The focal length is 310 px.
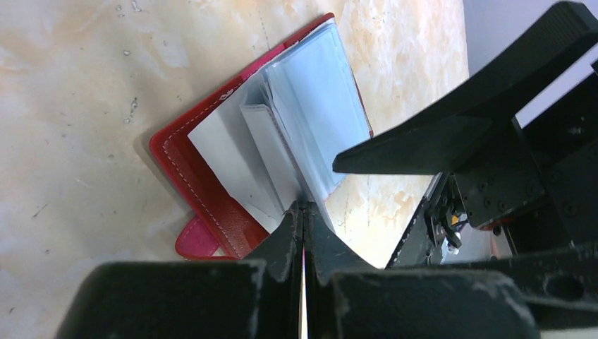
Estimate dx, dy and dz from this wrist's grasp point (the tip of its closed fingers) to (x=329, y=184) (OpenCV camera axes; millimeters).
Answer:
(17, -9, 54)

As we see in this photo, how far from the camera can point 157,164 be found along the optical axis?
127 mm

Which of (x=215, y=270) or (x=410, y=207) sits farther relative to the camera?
(x=410, y=207)

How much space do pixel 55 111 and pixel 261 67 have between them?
97 mm

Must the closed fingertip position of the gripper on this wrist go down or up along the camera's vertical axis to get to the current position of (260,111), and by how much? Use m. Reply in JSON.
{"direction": "up", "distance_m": 0.048}

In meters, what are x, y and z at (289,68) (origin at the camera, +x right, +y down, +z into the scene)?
(-0.009, -0.060, 0.181)

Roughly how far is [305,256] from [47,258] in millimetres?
87

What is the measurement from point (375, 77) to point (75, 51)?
0.23 m

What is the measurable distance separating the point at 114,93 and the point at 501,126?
0.566 ft

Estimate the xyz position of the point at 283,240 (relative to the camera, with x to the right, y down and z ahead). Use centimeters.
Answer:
(-0.6, 2.2, 9.5)

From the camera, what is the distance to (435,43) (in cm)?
40.9

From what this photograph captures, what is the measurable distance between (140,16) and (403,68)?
27.5cm

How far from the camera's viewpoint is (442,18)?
0.43 meters

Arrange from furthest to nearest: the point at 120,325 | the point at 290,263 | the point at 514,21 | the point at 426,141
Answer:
the point at 514,21
the point at 426,141
the point at 290,263
the point at 120,325

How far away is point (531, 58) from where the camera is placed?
0.12 meters

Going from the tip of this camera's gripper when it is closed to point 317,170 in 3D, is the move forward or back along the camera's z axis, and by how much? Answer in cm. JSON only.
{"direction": "forward", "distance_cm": 4.5}

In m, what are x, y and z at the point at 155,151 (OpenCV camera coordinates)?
(-0.061, -0.007, 0.124)

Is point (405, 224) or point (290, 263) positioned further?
point (405, 224)

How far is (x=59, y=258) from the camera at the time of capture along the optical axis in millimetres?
102

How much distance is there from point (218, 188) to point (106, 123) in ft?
0.18

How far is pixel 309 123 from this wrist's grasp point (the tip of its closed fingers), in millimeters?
66

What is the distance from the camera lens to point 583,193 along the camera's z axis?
11.5 centimetres

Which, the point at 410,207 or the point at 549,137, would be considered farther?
the point at 410,207

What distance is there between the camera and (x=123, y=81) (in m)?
0.12

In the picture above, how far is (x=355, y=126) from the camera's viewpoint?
23.3cm

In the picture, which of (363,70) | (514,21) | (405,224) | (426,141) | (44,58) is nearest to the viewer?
(44,58)

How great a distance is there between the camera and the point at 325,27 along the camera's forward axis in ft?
0.67
